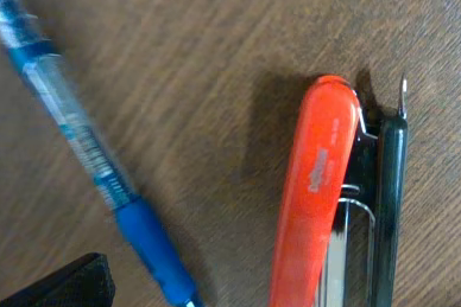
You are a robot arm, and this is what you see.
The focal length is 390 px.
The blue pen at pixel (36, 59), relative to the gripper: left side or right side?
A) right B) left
B)
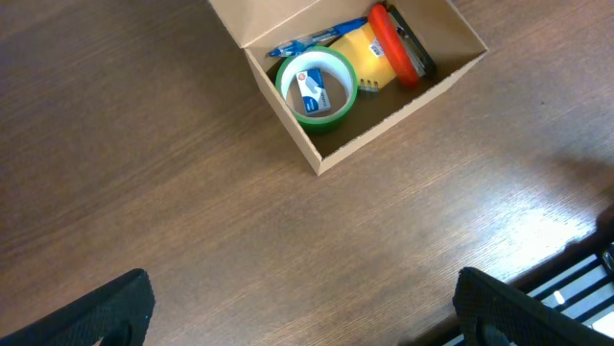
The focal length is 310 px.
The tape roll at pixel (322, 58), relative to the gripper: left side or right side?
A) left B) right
B)
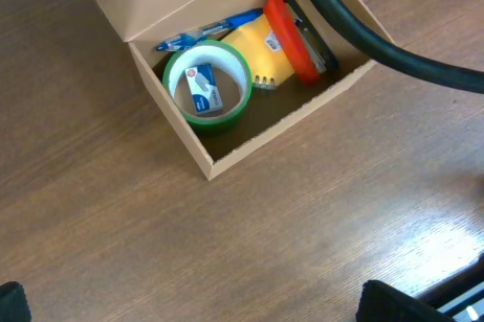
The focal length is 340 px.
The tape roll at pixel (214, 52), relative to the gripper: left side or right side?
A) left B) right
B)
